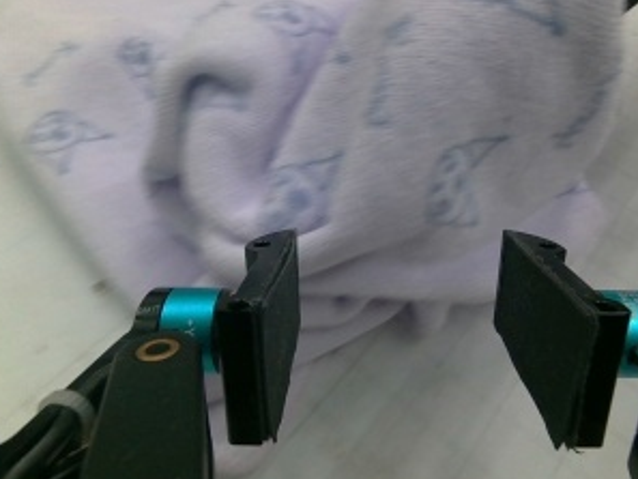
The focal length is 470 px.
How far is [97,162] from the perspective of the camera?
211mm

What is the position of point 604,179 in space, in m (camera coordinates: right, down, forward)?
(0.135, -0.028, 0.209)

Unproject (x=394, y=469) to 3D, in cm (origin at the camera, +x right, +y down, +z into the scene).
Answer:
(2.4, 7.2, 14.3)

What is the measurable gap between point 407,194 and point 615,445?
0.360ft

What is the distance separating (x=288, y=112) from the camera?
0.162 m

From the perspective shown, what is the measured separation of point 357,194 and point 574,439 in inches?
3.23

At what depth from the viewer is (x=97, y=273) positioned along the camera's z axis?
0.591ft

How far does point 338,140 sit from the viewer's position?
14.0 cm

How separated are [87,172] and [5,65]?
85 mm

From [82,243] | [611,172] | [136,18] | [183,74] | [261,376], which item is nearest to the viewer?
[261,376]

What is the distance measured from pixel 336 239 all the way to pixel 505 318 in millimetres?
50

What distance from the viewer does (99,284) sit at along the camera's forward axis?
178 millimetres

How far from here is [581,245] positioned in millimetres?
185

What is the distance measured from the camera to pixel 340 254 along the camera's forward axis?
129mm

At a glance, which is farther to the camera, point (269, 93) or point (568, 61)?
point (269, 93)

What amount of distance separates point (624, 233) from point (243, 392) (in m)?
0.188

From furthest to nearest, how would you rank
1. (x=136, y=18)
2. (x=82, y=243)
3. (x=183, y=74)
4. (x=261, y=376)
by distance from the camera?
(x=136, y=18) > (x=82, y=243) > (x=183, y=74) > (x=261, y=376)

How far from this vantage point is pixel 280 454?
14.5cm

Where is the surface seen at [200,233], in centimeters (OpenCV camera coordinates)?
(-4.1, -0.2, 16.6)

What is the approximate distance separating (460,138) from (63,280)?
14.9cm

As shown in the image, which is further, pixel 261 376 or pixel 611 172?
pixel 611 172

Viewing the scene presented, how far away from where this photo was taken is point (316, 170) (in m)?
0.143

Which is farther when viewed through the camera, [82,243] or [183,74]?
[82,243]
